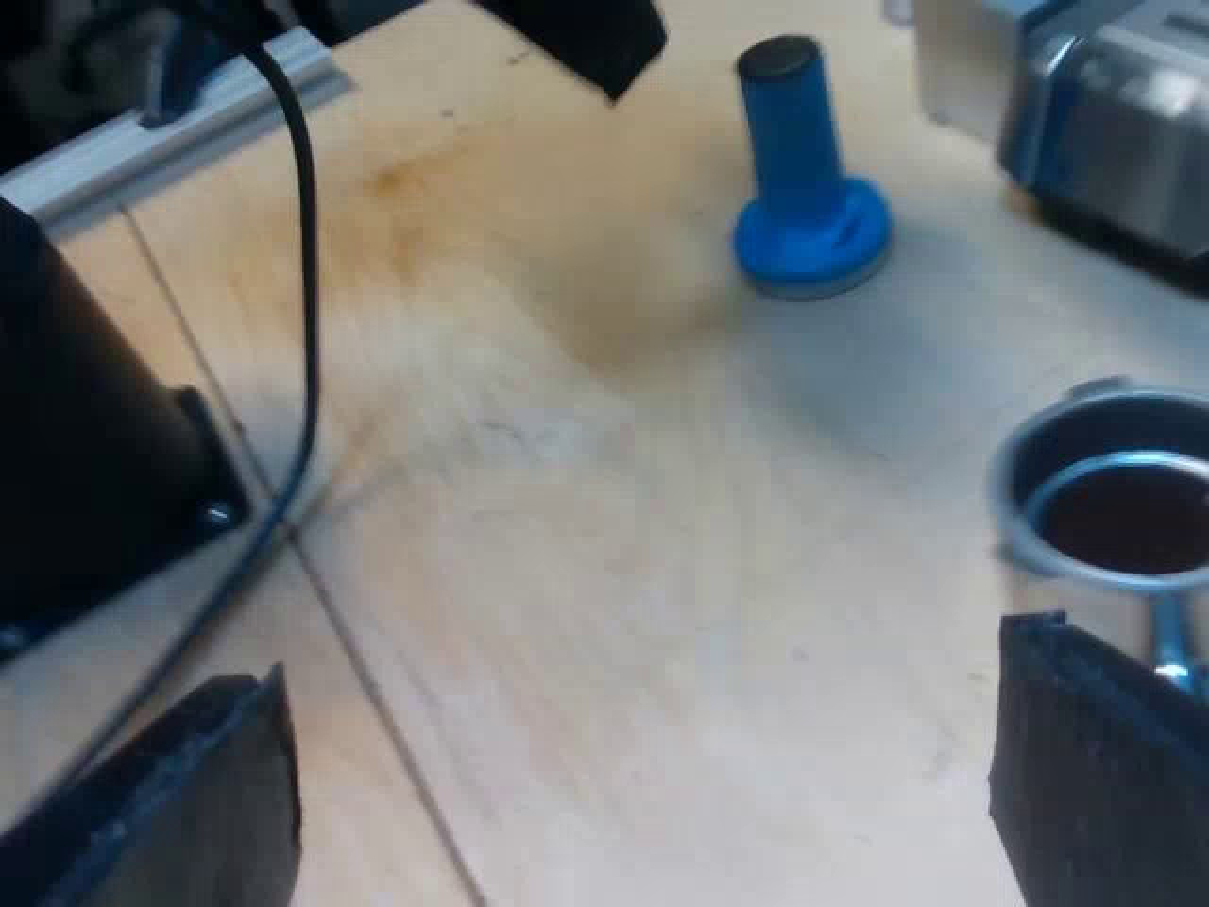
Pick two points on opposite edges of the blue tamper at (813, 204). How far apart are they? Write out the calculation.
Actual span: about 7.5 cm
Edge pixels: (813, 40), (813, 297)
Span in pixels = 297 - 40 = 257 px
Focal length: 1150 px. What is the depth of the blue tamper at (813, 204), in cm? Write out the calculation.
Depth = focal length * actual span / span in pixels = 1150 * 7.5 / 257 = 33.6 cm
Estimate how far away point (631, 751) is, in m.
0.27
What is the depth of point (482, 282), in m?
0.41
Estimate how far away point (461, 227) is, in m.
0.44
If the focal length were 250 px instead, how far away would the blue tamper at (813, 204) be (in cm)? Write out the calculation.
Depth = focal length * actual span / span in pixels = 250 * 7.5 / 257 = 7.3 cm
